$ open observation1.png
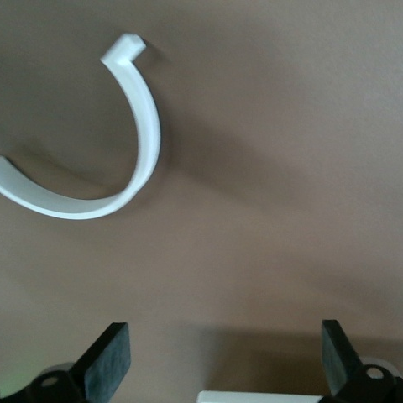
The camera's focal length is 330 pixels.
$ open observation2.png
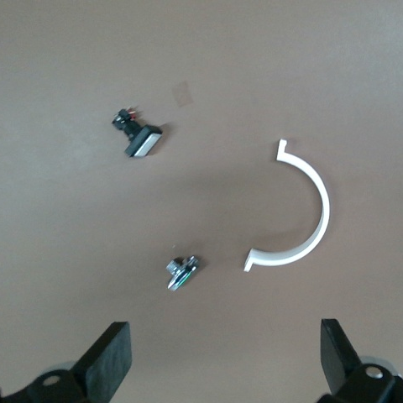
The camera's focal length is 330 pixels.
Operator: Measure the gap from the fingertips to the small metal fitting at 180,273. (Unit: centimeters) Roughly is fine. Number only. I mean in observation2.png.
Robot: 35
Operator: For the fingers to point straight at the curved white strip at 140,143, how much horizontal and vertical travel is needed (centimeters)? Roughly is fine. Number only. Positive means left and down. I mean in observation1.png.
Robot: 7, -10
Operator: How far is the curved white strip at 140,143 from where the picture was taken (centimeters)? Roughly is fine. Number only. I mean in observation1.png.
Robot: 26
